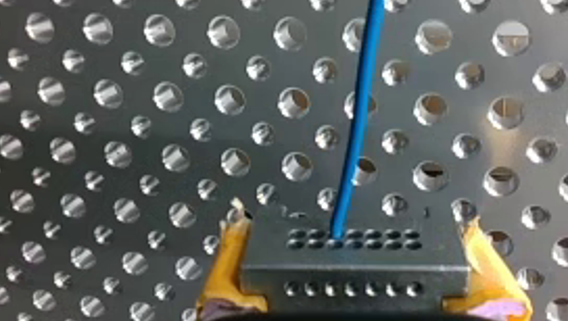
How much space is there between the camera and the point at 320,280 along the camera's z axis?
11.7cm

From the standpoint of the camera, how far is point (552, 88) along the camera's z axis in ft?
0.523

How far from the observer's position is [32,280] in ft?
0.791

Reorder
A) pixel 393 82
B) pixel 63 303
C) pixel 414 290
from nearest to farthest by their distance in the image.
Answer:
1. pixel 414 290
2. pixel 393 82
3. pixel 63 303

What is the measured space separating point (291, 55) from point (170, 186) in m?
0.062

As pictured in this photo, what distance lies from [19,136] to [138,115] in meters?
0.046

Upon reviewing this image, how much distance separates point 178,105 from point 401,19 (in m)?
0.074

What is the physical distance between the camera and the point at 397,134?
18.0 centimetres

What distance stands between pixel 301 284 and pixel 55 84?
0.423ft

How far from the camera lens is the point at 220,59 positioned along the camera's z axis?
0.186 meters

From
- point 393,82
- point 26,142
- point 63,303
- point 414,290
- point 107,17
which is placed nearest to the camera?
point 414,290

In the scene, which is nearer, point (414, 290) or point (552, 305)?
point (414, 290)

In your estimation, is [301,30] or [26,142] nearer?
[301,30]

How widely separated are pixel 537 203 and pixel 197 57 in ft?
0.351

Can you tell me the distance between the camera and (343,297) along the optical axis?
0.387 ft

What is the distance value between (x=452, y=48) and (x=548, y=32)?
0.080 ft

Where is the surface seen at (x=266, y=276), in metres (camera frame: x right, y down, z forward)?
(-0.003, 0.021, 0.117)

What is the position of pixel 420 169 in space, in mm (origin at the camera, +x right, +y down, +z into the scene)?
(40, 3, 180)

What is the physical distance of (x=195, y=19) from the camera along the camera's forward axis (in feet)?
0.605

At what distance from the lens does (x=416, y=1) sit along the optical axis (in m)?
0.163

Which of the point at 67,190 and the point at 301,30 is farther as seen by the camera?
the point at 67,190

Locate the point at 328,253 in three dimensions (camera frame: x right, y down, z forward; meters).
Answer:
(0.009, 0.018, 0.121)

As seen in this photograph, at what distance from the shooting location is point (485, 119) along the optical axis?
0.551 feet
